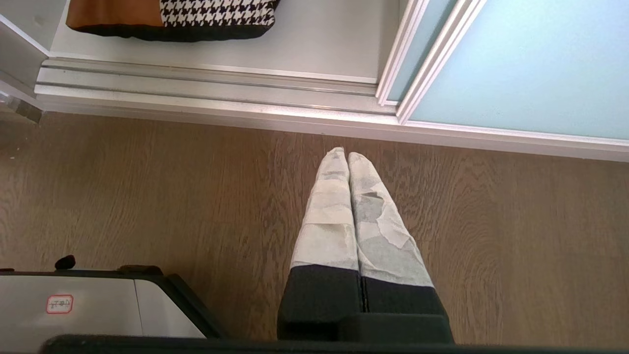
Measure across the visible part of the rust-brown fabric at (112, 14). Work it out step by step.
Real size ≈ 17.4 cm
Opposite edges: (68, 14), (160, 14)
Size in the image = 160 − 68 = 92 px
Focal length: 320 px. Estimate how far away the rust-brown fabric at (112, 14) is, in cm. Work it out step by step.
Depth = focal length × real size / size in the image = 320 × 17.4 / 92 = 60.5 cm
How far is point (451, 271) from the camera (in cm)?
65.7
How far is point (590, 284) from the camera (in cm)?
66.0
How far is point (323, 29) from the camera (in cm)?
69.5
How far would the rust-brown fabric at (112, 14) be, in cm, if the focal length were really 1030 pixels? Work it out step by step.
Depth = focal length × real size / size in the image = 1030 × 17.4 / 92 = 194.8 cm
